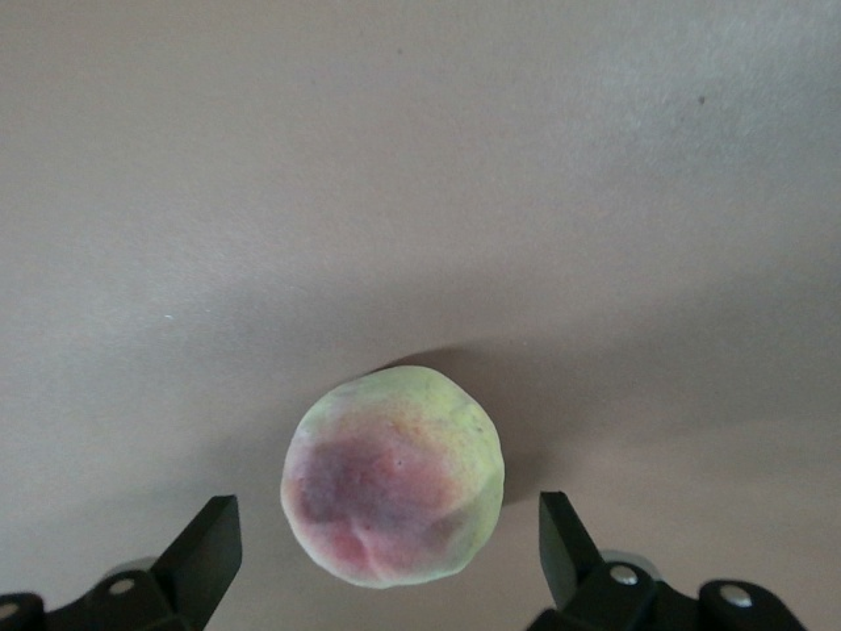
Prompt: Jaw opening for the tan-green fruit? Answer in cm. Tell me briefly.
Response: 7.2 cm or so.

